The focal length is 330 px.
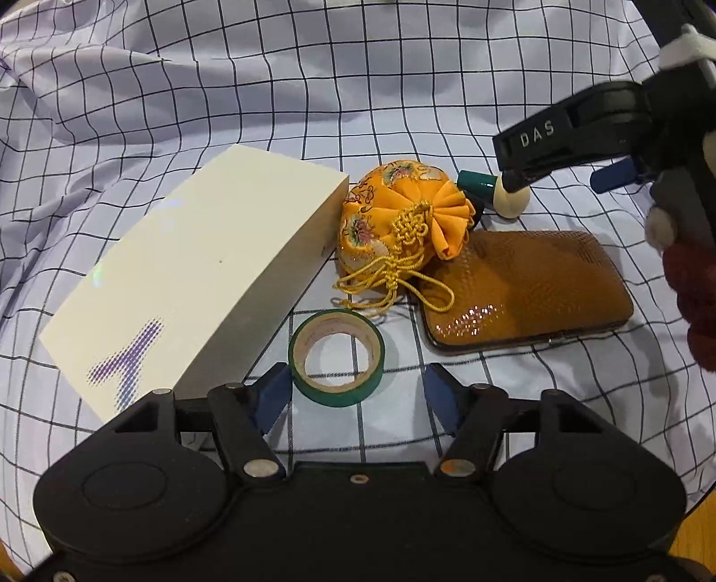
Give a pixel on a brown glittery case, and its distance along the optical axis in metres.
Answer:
(528,291), 0.175 metres

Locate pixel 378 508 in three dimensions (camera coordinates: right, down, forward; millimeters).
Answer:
(3, 38, 50)

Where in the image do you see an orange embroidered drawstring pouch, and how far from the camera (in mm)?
[394, 220], 159 mm

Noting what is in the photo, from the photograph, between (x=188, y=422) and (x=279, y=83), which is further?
(x=279, y=83)

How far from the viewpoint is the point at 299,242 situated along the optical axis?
0.16 m

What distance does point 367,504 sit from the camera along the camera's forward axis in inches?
2.00

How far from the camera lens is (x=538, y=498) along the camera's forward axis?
4.6 cm

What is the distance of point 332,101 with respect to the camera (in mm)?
303

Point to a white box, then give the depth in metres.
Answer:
(193, 278), 0.136 metres

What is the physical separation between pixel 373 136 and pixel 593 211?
0.739 ft

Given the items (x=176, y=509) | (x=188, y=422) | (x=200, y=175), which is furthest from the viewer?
(x=200, y=175)

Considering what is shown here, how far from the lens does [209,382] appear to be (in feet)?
0.43

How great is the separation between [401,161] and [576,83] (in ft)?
0.94

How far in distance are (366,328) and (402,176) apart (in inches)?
3.32

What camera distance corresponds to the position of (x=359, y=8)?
232 mm

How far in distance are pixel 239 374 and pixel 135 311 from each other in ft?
0.20

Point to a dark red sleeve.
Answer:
(694,291)

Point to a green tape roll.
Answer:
[338,358]

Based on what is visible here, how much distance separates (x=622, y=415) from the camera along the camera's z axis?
0.14m

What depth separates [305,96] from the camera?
0.29 meters

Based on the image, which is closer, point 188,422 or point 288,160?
point 188,422

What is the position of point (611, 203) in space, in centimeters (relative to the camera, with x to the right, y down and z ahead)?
(24.6, -8.7, 25.3)
